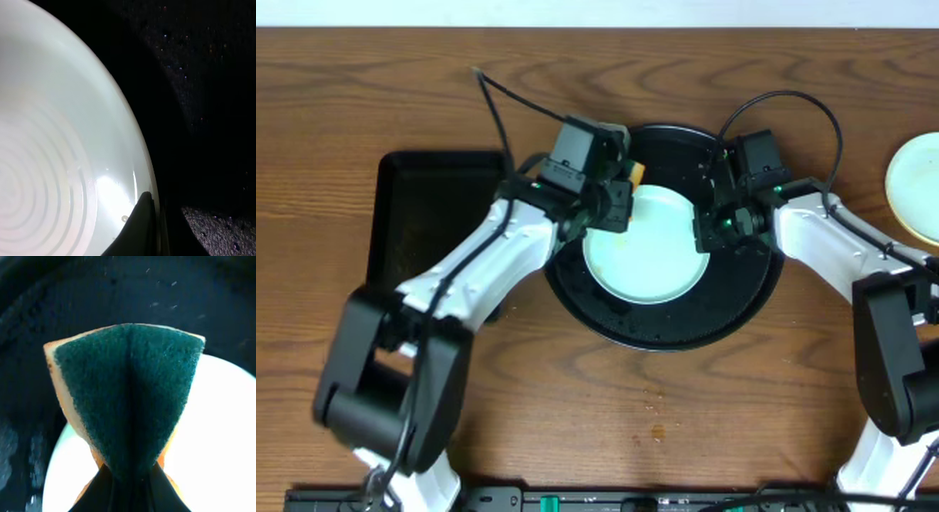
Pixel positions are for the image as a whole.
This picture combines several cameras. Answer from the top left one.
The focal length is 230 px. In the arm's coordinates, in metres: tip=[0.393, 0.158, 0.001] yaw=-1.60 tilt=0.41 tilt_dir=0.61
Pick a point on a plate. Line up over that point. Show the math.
Plate: at (22, 142)
Spot straight below the gripper: (153, 212)
Error right in the picture ≈ -0.072 m
Error up in the picture ≈ 0.024 m
Picture right, in the arm's axes = (cos(yaw), sin(yaw)) = (cos(-1.60), sin(-1.60)) = (-0.029, -1.000)
Picture up, in the arm's axes = (-sin(yaw), cos(yaw)) = (1.000, -0.029)
Move = error right · picture right + error up · picture up = -0.072 · (-0.029, -1.000) + 0.024 · (1.000, -0.029) = (0.026, 0.071) m
New position = tip + move = (0.393, 0.158) + (0.026, 0.071) = (0.419, 0.229) m
Length of the move = √(0.026² + 0.071²) = 0.076 m
Lined up before moving (within 0.02 m)? 0.076 ≥ 0.02, so no
